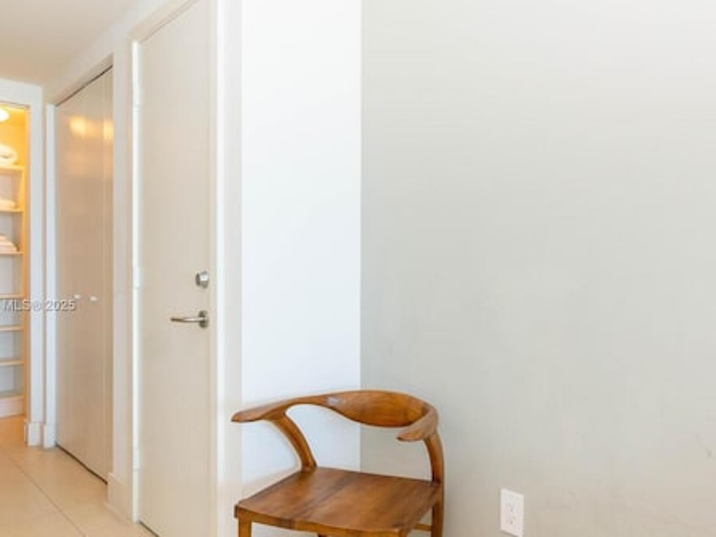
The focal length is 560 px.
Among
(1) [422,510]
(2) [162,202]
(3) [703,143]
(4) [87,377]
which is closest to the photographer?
(3) [703,143]

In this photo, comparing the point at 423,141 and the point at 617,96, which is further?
the point at 423,141

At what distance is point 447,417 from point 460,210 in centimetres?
66

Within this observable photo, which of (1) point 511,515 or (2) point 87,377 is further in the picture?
(2) point 87,377

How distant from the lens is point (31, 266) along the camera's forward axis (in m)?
3.53

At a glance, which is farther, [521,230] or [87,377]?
[87,377]

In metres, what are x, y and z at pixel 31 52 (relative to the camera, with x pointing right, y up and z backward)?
(-1.71, 1.13, -3.12)

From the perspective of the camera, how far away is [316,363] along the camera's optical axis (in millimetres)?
1987

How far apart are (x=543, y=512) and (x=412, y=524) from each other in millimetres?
393

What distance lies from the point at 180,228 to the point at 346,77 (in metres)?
0.83

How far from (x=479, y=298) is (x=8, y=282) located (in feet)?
13.3

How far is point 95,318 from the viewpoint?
3.03 m

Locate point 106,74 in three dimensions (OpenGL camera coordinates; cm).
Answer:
(-125, 96, -295)

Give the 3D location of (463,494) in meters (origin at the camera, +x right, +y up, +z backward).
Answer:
(0.34, -0.72, -1.72)

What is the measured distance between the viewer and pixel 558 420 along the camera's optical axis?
4.87ft

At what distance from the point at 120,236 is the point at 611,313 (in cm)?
208

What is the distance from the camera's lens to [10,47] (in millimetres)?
3065

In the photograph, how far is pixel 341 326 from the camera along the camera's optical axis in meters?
2.06

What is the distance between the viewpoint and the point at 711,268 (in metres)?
1.22

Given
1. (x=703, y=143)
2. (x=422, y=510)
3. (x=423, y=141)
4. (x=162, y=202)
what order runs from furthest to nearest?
1. (x=162, y=202)
2. (x=423, y=141)
3. (x=422, y=510)
4. (x=703, y=143)

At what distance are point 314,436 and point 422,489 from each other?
493 mm

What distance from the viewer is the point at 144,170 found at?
7.88ft

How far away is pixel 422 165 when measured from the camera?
188cm
